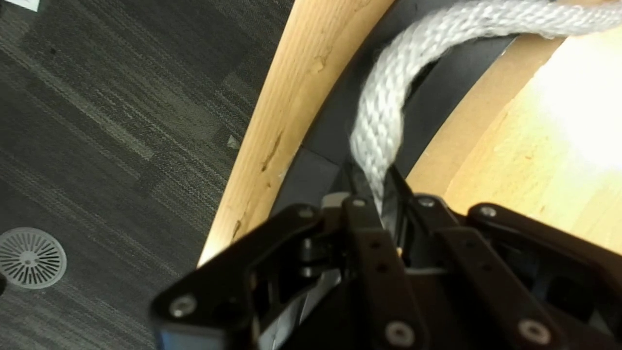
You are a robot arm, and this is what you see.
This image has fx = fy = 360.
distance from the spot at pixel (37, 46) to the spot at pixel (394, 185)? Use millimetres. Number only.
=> 1399
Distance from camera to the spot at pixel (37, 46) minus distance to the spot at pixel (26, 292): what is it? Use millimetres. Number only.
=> -203
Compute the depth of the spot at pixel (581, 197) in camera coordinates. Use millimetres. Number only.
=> 319
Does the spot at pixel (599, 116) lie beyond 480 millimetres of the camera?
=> No
